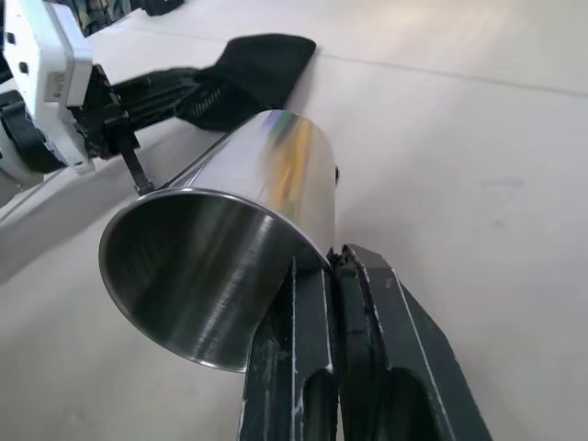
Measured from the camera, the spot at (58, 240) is 25.6cm away.
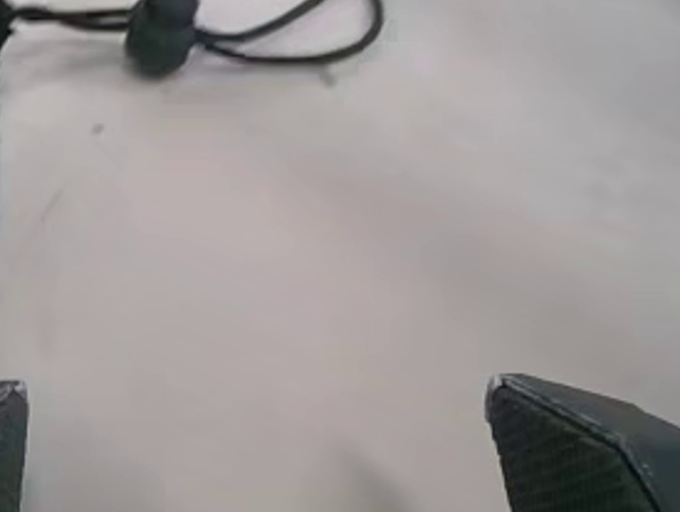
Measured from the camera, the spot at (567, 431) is 9.2cm away.
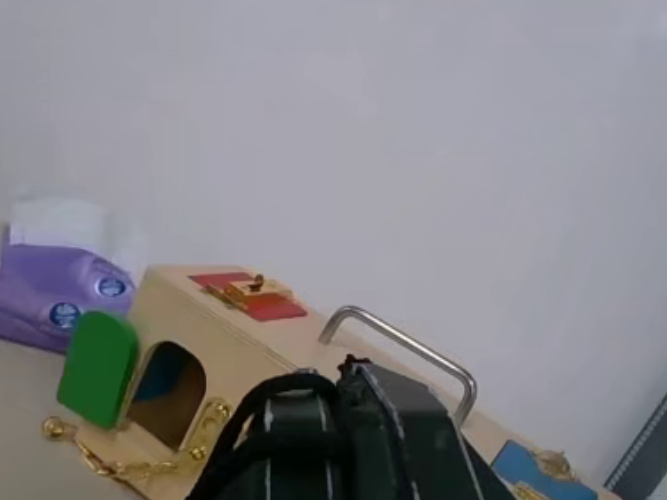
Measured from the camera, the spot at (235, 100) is 80.1cm away.
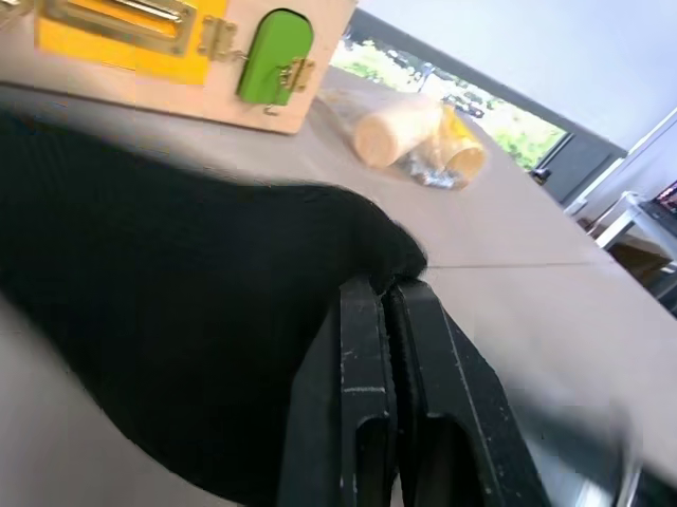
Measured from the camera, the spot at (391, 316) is 7.9cm away.
